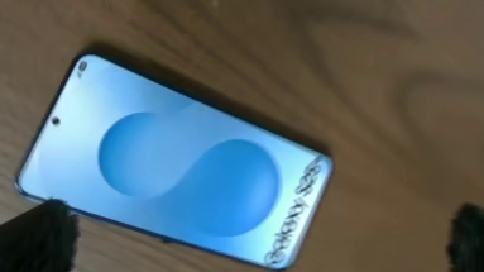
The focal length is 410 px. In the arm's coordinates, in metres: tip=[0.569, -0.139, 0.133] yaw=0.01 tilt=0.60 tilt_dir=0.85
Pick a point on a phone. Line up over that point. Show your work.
Phone: pixel (157, 163)
Going straight down, the gripper lands at: (162, 140)
Offset right in the image ~ -0.002 m
Offset up in the image ~ -0.012 m
Image right, in the arm's axes = (cos(yaw), sin(yaw)) = (cos(0.01), sin(0.01)) = (1.000, 0.010)
Image up, in the arm's axes = (-sin(yaw), cos(yaw)) = (-0.010, 1.000)
Move = offset right * image right + offset up * image up = -0.002 * (1.000, 0.010) + (-0.012) * (-0.010, 1.000) = (-0.002, -0.012) m
New position = tip + move = (0.569, -0.139) + (-0.002, -0.012) = (0.567, -0.151) m
Distance to move = sqrt((-0.002)**2 + (-0.012)**2) = 0.012 m
Lined up already (within 0.02 m)? 0.012 < 0.02, so yes
